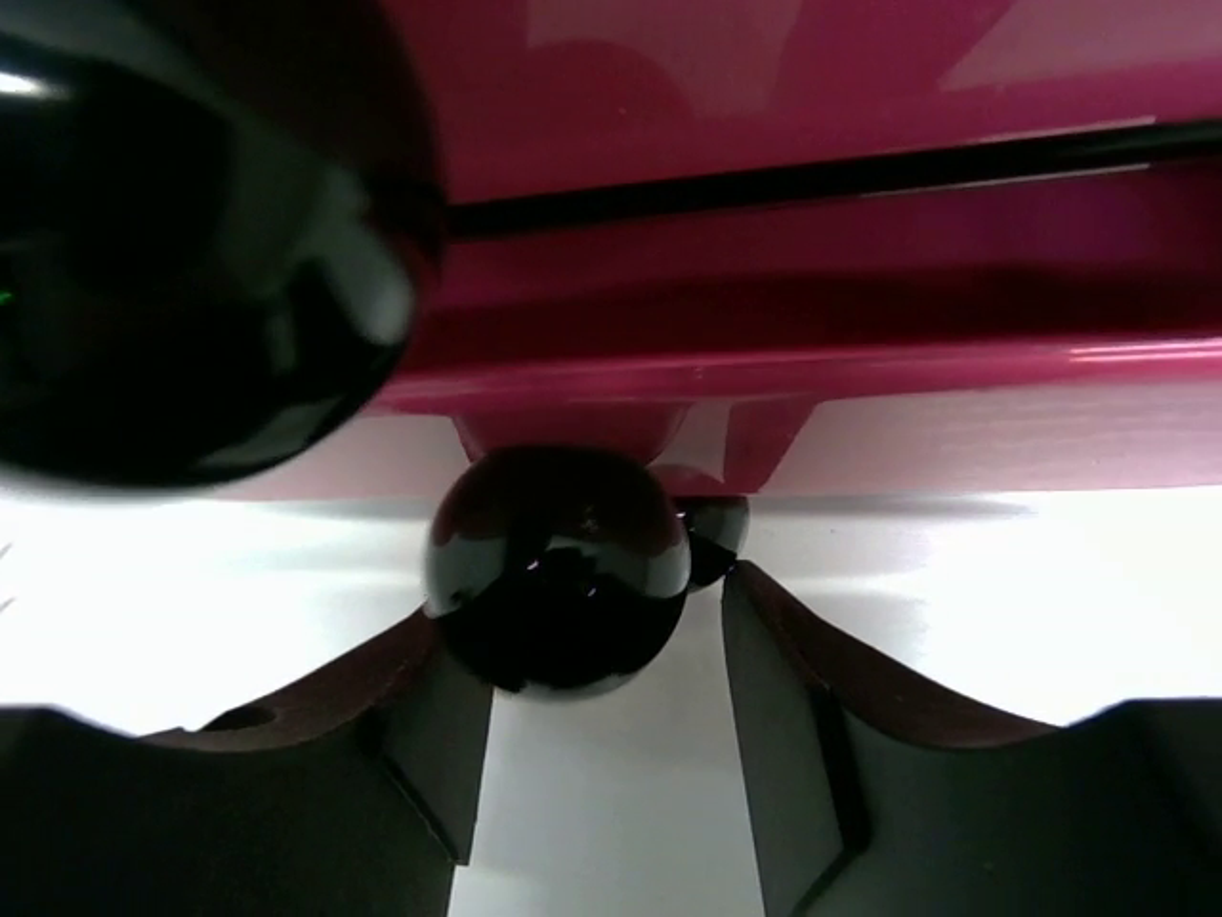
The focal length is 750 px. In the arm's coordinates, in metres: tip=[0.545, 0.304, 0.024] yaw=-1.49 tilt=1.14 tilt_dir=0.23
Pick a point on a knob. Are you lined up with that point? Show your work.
Knob: at (558, 564)
Where the gripper would land if it went straight down: (610, 576)
Gap right in the image ~ 0.019 m (measured parallel to the ground, though from here the point appears left of the landing spot)
Gap up in the image ~ -0.007 m
Image right, in the arm's axes = (cos(yaw), sin(yaw)) = (cos(-1.49), sin(-1.49)) = (0.081, -0.997)
Image up, in the arm's axes = (-sin(yaw), cos(yaw)) = (0.997, 0.081)
Move = gap right * image right + gap up * image up = 0.019 * (0.081, -0.997) + (-0.007) * (0.997, 0.081) = (-0.005, -0.020) m
Target = tip + move = (0.545, 0.304) + (-0.005, -0.020) = (0.540, 0.284) m
Length of the move = sqrt((-0.005)**2 + (-0.020)**2) = 0.021 m
Lined up (within 0.02 m)? 0.021 >= 0.02, so no
